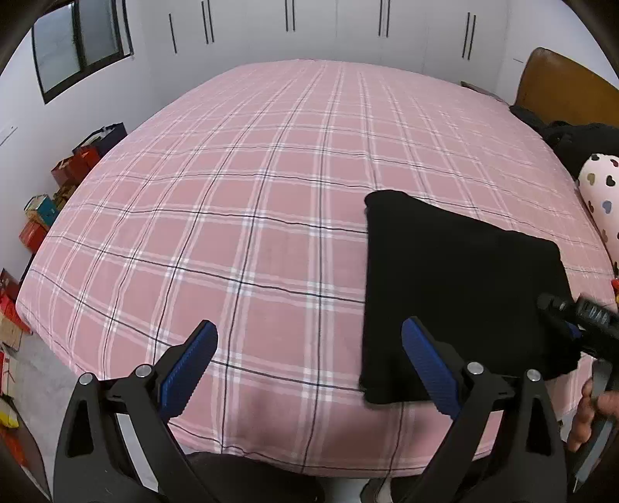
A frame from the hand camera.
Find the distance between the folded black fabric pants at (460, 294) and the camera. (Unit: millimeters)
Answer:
192
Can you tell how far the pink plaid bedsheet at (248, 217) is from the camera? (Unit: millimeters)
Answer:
293
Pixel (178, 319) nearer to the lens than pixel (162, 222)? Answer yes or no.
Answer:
Yes
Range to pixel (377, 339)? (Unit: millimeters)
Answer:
184
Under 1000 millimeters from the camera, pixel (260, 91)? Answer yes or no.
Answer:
Yes
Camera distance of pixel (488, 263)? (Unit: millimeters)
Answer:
208
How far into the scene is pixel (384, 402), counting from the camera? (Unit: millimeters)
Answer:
160
